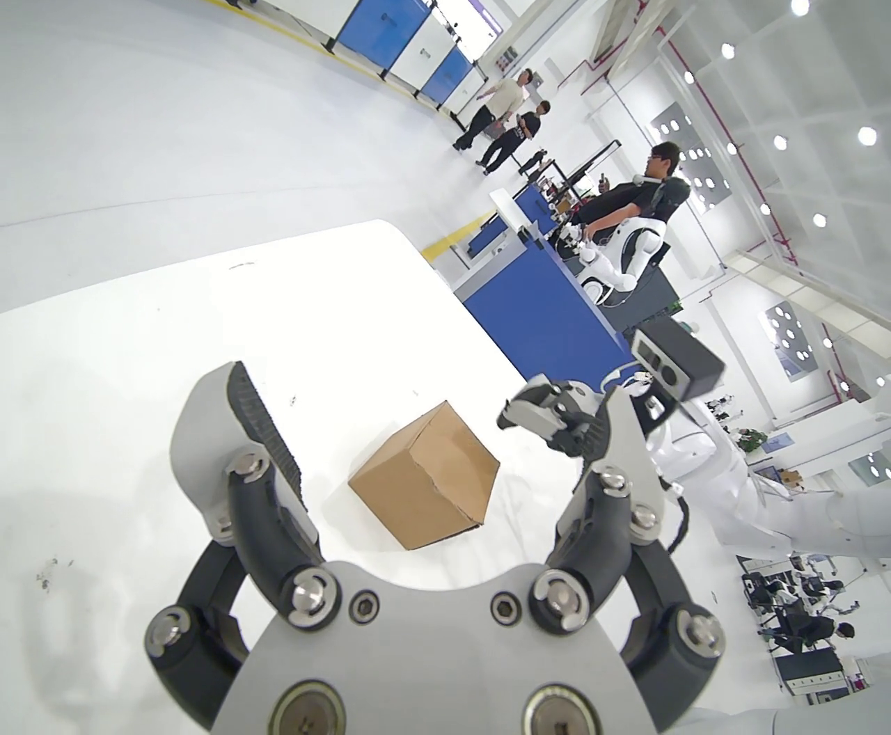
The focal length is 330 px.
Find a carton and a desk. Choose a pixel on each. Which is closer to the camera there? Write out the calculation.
Carton: pixel (424, 484), depth ≈ 25.0 cm
Desk: pixel (140, 348), depth ≈ 21.7 cm
Depths: 21.7 < 25.0
Closer: desk
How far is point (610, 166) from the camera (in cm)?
513.7
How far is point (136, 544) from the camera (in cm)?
16.8
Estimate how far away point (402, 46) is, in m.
3.807
